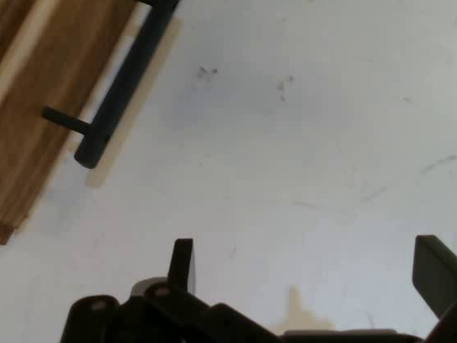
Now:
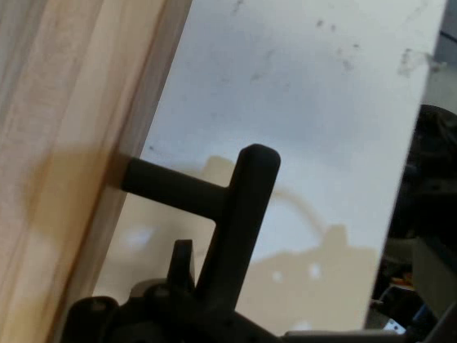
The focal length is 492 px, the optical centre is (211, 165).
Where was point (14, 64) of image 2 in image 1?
[333, 48]
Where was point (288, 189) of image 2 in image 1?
out of view
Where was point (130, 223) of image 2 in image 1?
[397, 137]
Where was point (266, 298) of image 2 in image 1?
out of view
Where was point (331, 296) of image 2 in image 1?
out of view
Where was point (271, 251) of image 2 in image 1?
out of view
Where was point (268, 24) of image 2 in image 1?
out of view
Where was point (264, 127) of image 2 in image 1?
out of view
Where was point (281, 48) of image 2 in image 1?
out of view
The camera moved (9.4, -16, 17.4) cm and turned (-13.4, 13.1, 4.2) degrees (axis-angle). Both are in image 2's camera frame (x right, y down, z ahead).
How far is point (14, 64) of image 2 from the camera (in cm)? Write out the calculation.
Same point in image 1: (333, 48)
Lens distortion: small
With the camera's turn undone = (333, 48) rotated by (13.4, -13.1, -4.2) degrees = (210, -83)
Disparity in x = 210 − 14 = 196 px
Pixels from centre = 210 − 211 = -1 px
Depth = (focal length × move right − pixels from centre × move ahead) ÷ disparity = (492 × 9.4 − (-1) × 17.4) ÷ 196 = (4624.8 − (-17.4)) ÷ 196 = 4642.2 ÷ 196 = 23.7 cm
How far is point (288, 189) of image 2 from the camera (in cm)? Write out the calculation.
Same point in image 1: out of view, so can't triangulate
Estimated depth ≈ 25.7 cm
